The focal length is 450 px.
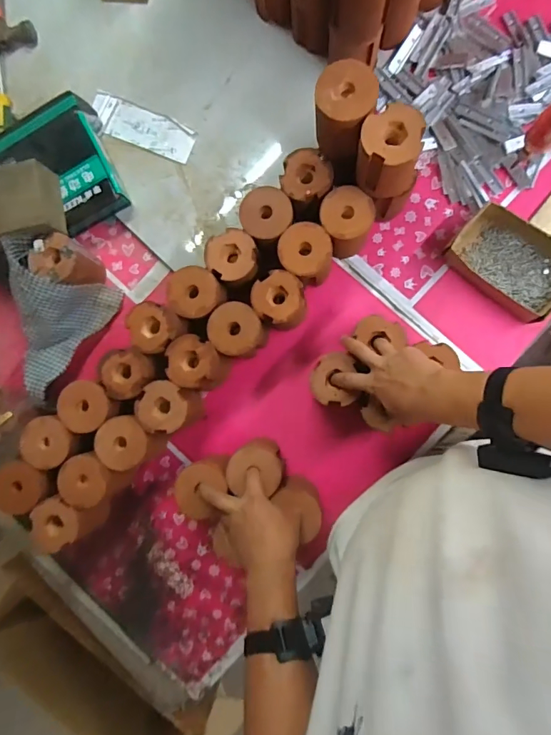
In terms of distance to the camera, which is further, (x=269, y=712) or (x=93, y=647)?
(x=93, y=647)

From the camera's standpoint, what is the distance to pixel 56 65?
0.752 meters

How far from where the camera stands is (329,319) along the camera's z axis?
2.366 ft

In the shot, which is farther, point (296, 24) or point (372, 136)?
point (296, 24)

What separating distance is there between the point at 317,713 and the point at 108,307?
2.092 feet

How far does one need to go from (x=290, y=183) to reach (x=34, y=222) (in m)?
0.380

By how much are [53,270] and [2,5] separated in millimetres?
478

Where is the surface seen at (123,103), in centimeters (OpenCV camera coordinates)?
(-25.4, -44.1, 74.8)

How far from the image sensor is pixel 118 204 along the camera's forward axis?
2.478 feet

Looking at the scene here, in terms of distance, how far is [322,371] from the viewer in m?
0.635

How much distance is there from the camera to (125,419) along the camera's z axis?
0.658 metres

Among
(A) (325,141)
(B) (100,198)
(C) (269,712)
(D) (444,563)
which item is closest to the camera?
(D) (444,563)

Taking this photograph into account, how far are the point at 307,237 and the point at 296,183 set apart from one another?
8.2 centimetres

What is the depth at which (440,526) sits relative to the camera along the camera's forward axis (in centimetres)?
37.5

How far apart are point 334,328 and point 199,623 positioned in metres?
0.513

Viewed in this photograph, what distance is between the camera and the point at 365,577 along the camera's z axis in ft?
1.312

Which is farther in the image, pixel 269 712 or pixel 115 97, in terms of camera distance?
pixel 115 97

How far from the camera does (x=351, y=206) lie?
64.7cm

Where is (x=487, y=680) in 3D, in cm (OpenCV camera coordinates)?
(11.0, 16.3, 23.4)

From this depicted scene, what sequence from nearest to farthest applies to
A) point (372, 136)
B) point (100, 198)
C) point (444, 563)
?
point (444, 563), point (372, 136), point (100, 198)

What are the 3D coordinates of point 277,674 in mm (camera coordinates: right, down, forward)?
(3, 310, 452)

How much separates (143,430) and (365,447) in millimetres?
343

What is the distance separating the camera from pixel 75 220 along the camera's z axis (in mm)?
759
